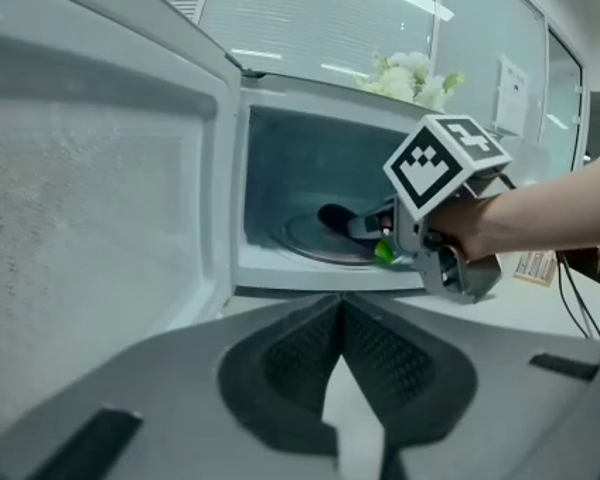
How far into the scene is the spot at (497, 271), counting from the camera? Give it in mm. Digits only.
161
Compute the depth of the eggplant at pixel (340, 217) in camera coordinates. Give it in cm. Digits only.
34.8
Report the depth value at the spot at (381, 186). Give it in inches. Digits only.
19.3
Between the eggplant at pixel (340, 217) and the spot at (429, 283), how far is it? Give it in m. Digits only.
0.186
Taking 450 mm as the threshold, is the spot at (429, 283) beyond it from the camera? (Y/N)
N
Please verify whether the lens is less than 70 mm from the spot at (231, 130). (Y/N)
N
